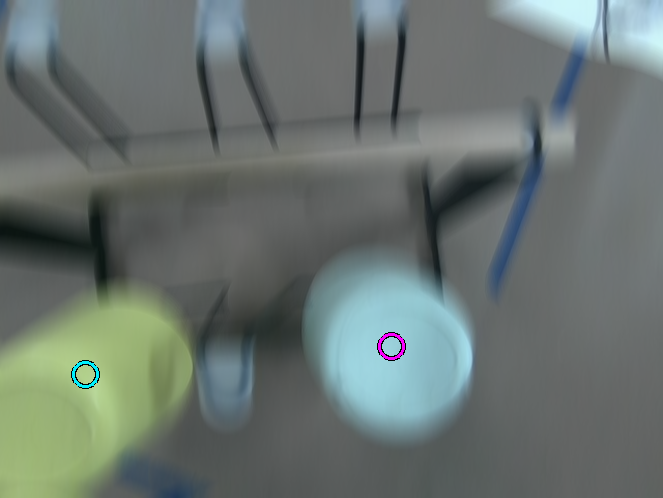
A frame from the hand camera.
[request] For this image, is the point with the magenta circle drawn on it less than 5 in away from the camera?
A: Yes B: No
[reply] B
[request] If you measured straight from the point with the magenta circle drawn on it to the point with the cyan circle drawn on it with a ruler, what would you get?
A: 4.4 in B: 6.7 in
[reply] A
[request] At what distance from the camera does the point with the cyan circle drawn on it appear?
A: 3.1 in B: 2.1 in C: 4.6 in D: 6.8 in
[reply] D
